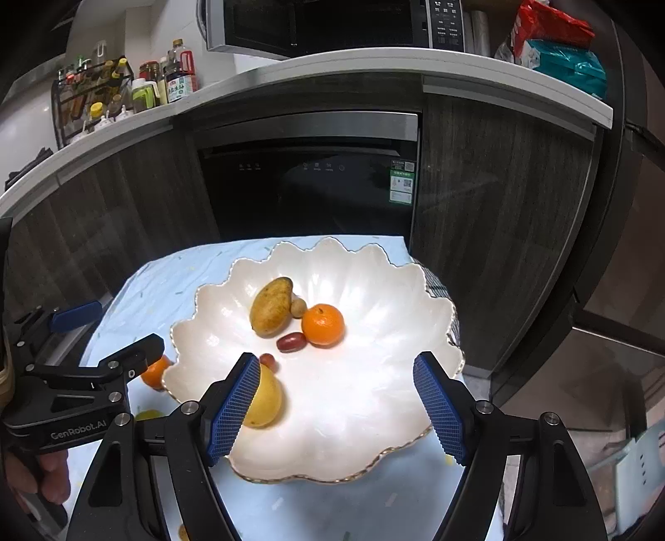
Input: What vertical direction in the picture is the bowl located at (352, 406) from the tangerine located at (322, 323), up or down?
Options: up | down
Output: down
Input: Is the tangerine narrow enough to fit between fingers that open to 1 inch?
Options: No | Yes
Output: No
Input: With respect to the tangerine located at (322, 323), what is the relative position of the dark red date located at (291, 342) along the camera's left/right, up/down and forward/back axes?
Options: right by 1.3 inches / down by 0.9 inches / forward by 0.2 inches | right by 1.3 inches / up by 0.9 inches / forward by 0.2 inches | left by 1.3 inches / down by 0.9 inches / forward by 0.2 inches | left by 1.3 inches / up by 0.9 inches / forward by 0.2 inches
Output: left by 1.3 inches / down by 0.9 inches / forward by 0.2 inches
